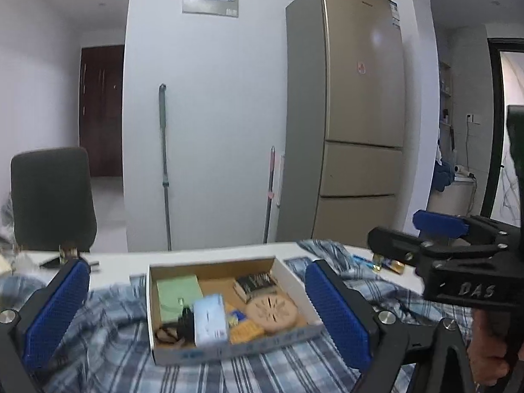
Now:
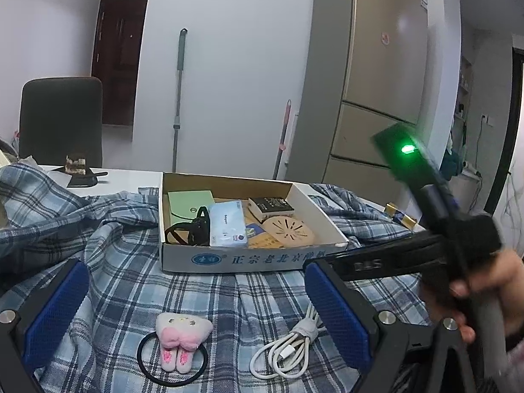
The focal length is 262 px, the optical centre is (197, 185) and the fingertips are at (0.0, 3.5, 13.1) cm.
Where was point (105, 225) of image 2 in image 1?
[102, 330]
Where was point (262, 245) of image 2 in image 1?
[243, 335]
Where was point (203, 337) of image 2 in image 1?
out of view
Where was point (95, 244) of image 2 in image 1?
[95, 349]
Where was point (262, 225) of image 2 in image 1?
[245, 309]
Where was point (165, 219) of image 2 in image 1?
[154, 317]
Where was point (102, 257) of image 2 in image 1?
[102, 360]
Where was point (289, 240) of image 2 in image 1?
[271, 322]
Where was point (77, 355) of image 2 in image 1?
out of view
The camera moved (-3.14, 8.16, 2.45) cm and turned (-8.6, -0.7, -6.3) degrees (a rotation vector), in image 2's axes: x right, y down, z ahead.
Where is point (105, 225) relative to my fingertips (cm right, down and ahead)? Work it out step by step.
In image 1: (102, 330)
Lens distortion: too large to triangulate
Depth ≈ 28.2 cm
Right of the camera ≈ -10.4 cm
Down from the camera ≈ 4.6 cm
Offset = (right, down, depth) − fingertips = (-10.4, 4.6, 28.2) − (0.0, 3.5, 13.1) = (-10.4, 1.1, 15.1) cm
Between the fingers? no
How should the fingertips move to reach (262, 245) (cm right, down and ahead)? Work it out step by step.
In image 1: (243, 335)
Lens distortion: too large to triangulate
Depth ≈ 30.1 cm
Right of the camera ≈ 7.9 cm
Down from the camera ≈ 7.2 cm
Offset = (right, down, depth) − fingertips = (7.9, 7.2, 30.1) − (0.0, 3.5, 13.1) = (7.9, 3.7, 17.0) cm
Between the fingers? no
